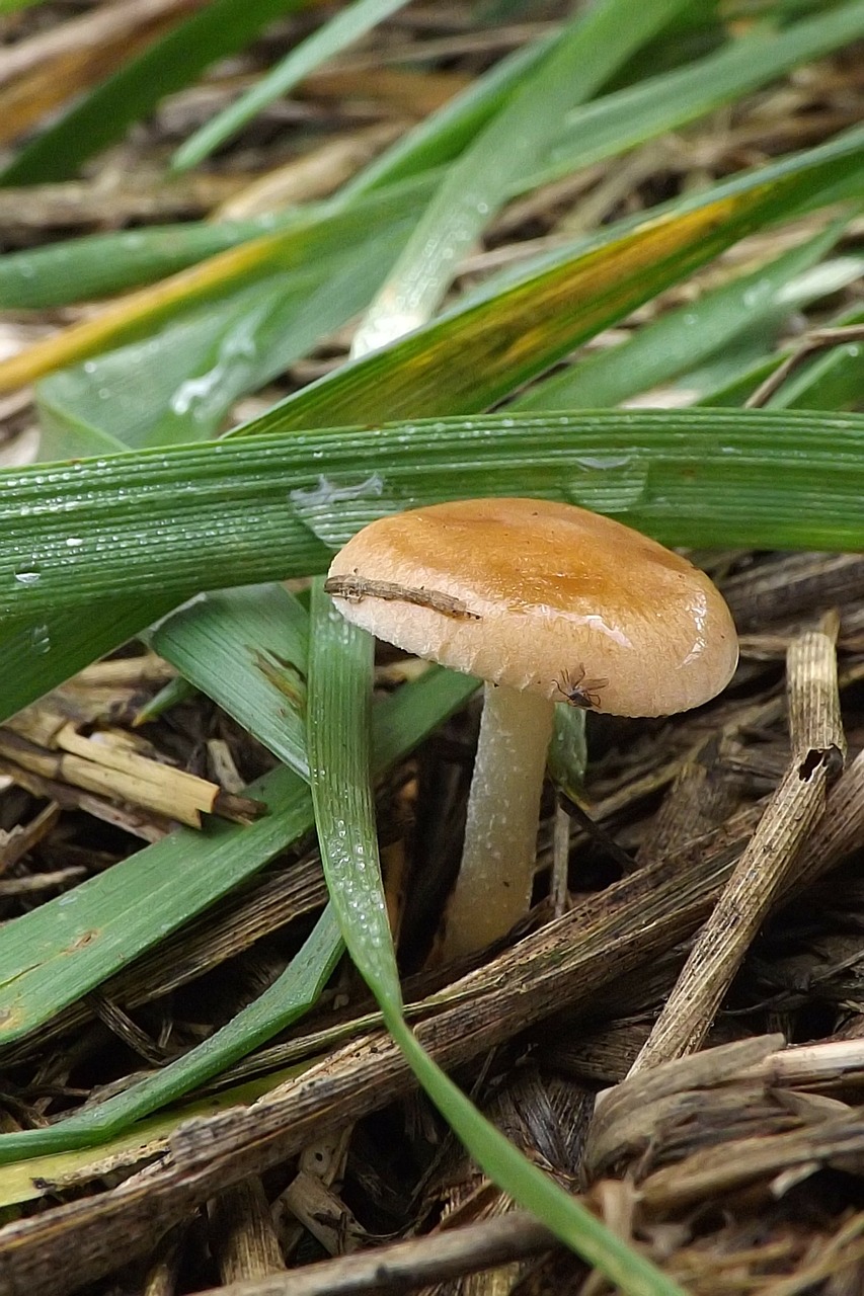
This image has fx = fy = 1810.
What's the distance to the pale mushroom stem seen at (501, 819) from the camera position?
I'd estimate 14.5 centimeters.

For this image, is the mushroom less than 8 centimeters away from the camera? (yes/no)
No

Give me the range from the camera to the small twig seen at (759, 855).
It's 13.6 centimeters away.

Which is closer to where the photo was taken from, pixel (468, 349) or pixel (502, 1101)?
The nearer one is pixel (502, 1101).

